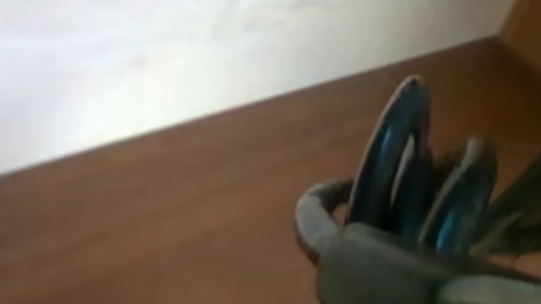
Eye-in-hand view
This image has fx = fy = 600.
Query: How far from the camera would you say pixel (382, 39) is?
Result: about 81.4 cm
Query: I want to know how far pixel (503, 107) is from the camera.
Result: about 84.7 cm
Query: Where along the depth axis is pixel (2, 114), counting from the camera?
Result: about 57.3 cm
